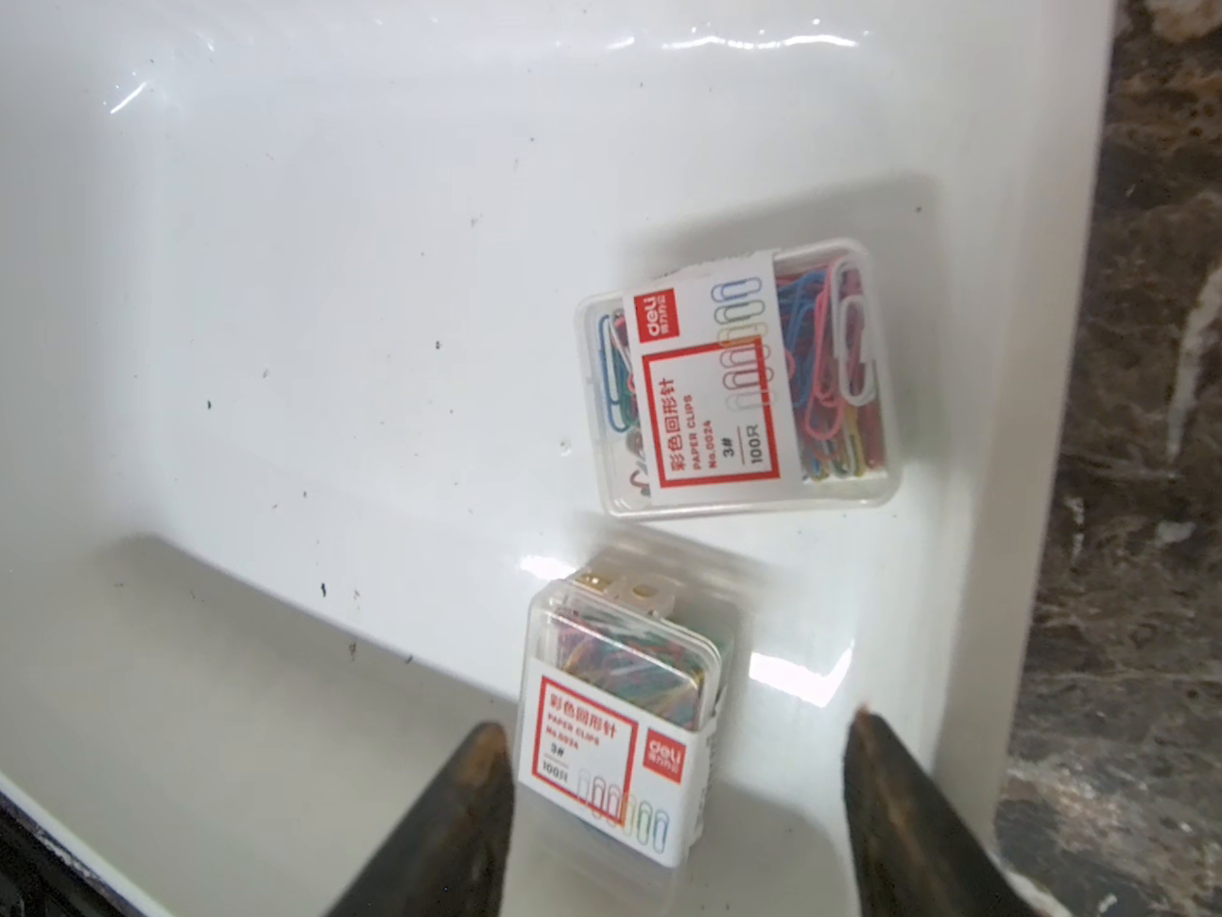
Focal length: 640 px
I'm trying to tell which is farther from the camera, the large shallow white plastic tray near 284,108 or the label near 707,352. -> large shallow white plastic tray
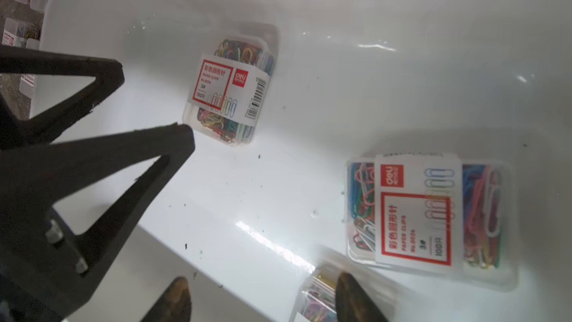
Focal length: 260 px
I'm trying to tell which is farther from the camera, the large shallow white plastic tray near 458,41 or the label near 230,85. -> label
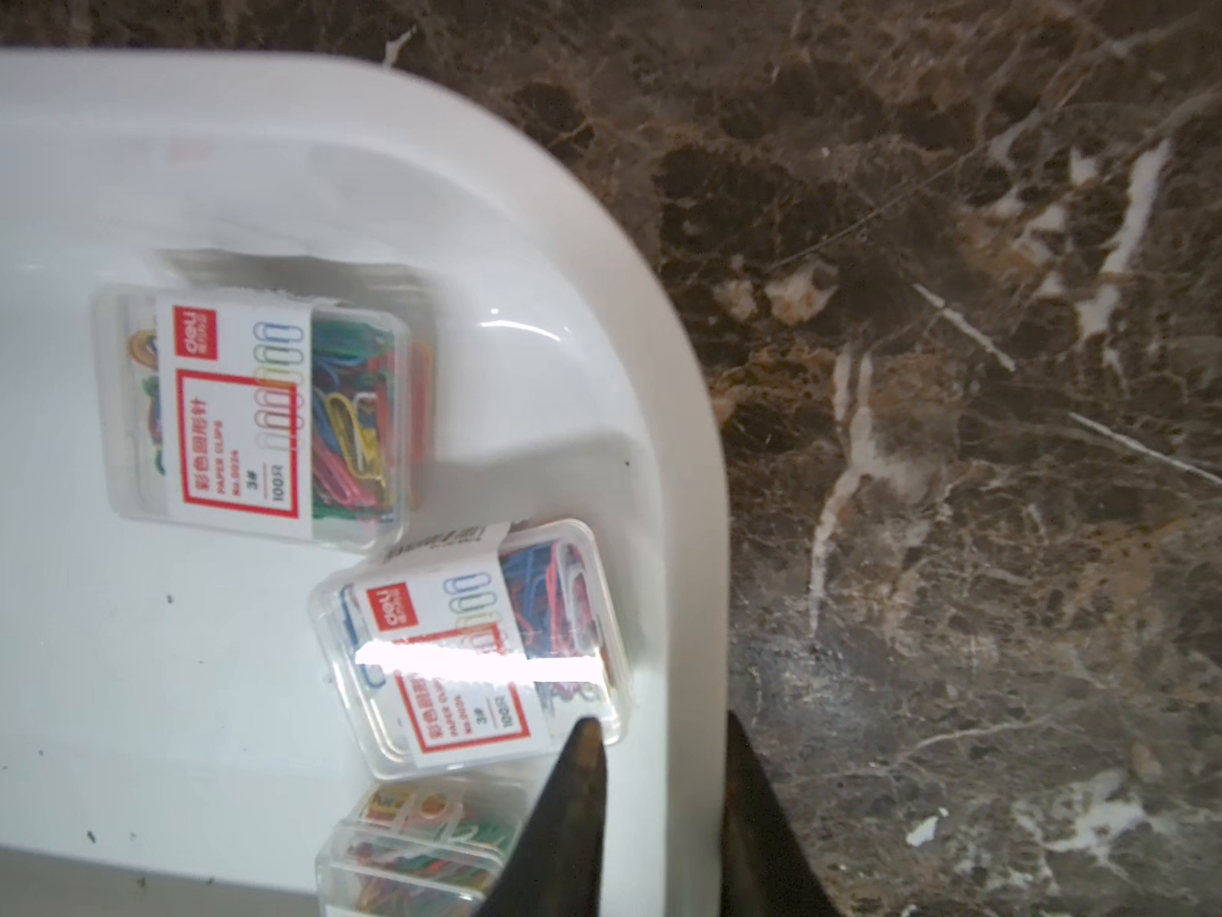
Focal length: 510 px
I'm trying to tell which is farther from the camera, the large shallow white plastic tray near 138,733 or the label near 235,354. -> large shallow white plastic tray
